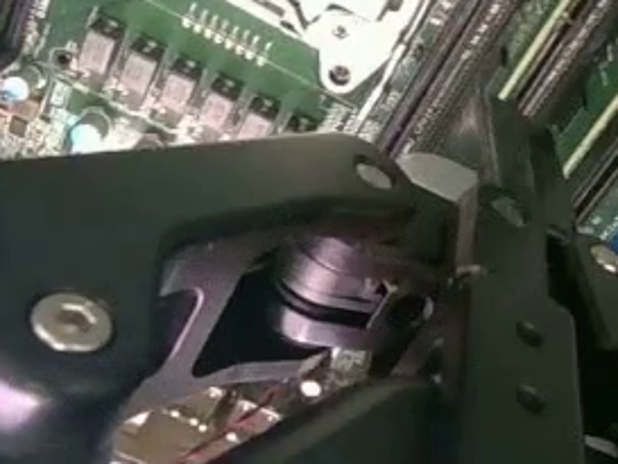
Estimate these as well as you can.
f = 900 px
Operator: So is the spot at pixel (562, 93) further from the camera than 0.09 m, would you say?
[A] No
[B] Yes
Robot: [B] Yes
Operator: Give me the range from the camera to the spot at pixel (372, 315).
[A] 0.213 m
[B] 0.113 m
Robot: [B] 0.113 m
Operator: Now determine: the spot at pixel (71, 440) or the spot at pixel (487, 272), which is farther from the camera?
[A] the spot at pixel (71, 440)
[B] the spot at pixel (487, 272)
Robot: [B] the spot at pixel (487, 272)
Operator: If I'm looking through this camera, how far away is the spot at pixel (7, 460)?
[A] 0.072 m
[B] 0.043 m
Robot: [A] 0.072 m
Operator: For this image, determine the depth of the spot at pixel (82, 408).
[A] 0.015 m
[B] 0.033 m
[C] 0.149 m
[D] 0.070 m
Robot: [D] 0.070 m
